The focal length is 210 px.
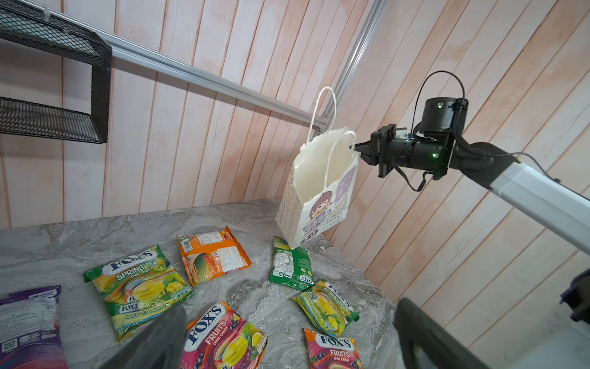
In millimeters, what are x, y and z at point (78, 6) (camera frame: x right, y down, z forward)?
(-346, -267, 339)

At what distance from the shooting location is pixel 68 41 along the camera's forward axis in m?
0.252

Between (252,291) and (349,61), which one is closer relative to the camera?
(252,291)

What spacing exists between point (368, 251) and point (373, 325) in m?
0.283

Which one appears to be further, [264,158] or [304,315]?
[264,158]

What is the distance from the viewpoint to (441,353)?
0.067m

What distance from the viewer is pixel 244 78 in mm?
599

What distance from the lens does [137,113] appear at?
1.513 feet

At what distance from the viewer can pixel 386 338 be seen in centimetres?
56.8

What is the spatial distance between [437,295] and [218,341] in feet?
2.289

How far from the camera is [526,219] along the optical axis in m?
0.585

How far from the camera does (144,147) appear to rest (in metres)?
0.503

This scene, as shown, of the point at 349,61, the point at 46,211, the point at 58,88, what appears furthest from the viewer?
the point at 349,61

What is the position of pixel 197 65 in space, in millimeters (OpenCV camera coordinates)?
(-230, -262, 503)

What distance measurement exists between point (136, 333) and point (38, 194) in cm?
32.6

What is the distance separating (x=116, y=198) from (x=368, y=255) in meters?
0.825

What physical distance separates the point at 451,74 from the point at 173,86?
79.4cm

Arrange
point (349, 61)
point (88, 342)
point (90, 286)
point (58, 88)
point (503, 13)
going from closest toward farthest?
point (88, 342)
point (58, 88)
point (90, 286)
point (503, 13)
point (349, 61)

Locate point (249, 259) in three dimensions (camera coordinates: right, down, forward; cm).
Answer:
(-12.2, 18.6, 55.9)

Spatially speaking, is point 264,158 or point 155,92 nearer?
point 155,92

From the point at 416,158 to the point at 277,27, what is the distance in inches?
19.15

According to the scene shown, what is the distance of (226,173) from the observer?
0.709 m

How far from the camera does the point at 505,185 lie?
339mm
